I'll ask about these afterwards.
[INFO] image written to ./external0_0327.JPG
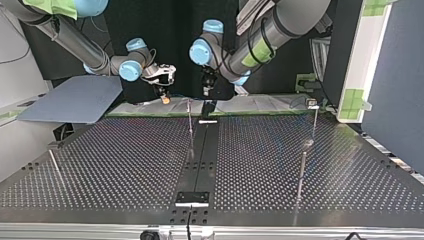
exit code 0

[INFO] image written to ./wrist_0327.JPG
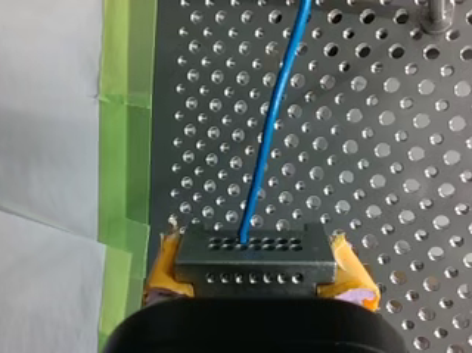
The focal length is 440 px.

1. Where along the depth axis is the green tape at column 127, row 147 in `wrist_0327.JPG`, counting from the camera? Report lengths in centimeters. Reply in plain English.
The depth at the green tape at column 127, row 147 in `wrist_0327.JPG` is 35.8 cm.
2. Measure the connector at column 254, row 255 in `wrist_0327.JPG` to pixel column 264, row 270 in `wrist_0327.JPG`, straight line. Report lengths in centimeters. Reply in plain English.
The Euclidean distance from the connector at column 254, row 255 in `wrist_0327.JPG` to pixel column 264, row 270 in `wrist_0327.JPG` measures 0.5 cm.
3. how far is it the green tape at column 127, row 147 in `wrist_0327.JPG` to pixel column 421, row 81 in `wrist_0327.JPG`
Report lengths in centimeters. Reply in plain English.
The green tape at column 127, row 147 in `wrist_0327.JPG` and pixel column 421, row 81 in `wrist_0327.JPG` sit about 22.1 cm from each other.
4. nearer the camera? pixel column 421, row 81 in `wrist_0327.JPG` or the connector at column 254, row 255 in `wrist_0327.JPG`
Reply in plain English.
Between pixel column 421, row 81 in `wrist_0327.JPG` and the connector at column 254, row 255 in `wrist_0327.JPG`, the one that comes first in depth is the connector at column 254, row 255 in `wrist_0327.JPG`.
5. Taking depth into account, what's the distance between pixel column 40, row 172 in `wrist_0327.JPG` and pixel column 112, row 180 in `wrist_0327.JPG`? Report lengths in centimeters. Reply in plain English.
Between pixel column 40, row 172 in `wrist_0327.JPG` and pixel column 112, row 180 in `wrist_0327.JPG`, the distance is 8.1 cm.
